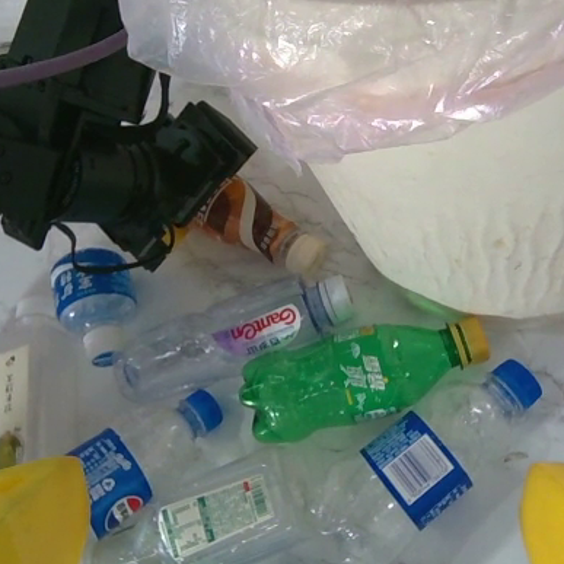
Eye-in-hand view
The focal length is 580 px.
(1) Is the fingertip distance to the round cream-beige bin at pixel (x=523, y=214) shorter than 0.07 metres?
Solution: no
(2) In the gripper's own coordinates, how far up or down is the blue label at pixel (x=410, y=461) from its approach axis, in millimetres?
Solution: down: 163 millimetres
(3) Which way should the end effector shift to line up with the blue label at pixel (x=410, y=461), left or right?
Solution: right
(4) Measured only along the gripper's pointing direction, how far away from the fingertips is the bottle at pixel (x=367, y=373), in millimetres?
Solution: 225 millimetres
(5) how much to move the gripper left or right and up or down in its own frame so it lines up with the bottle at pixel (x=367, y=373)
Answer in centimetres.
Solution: right: 3.8 centimetres, then down: 13.3 centimetres
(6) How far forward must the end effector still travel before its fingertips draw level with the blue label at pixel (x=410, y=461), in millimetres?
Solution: 182 millimetres
